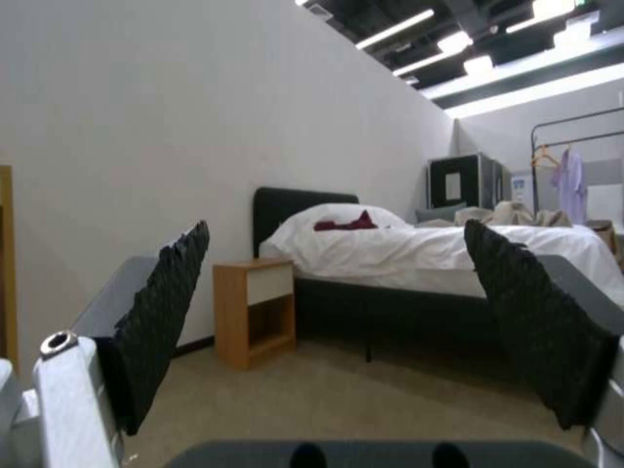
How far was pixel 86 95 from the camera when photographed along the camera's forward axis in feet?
5.385

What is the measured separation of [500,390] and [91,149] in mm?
2235

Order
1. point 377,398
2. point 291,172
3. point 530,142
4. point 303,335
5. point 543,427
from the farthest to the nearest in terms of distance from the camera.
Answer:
point 530,142 > point 291,172 > point 303,335 > point 377,398 > point 543,427

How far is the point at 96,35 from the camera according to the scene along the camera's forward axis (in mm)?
1670

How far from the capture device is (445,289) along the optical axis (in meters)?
1.480

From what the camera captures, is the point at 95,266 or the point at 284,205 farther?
the point at 284,205

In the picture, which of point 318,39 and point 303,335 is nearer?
point 303,335

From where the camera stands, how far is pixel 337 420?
4.267 feet

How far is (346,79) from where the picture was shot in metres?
3.368

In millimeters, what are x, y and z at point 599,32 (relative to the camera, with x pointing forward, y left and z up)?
(5719, -5179, 2757)

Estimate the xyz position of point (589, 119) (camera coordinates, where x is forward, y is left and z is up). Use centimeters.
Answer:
(451.0, -396.4, 123.8)

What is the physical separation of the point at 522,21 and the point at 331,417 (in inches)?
276.85

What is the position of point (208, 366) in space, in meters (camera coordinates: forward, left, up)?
(1.844, 0.619, -0.580)

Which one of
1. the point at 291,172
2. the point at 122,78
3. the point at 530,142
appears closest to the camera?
the point at 122,78

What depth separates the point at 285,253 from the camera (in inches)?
83.25

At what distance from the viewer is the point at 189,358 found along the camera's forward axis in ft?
6.485

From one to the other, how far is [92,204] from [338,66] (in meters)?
2.459

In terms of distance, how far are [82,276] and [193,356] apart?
0.713m

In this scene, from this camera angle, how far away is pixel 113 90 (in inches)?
68.28

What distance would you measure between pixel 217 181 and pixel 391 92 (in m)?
2.789

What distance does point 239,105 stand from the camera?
2.354 metres

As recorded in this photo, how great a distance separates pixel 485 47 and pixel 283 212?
21.436 feet

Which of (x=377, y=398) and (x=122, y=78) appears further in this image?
(x=122, y=78)
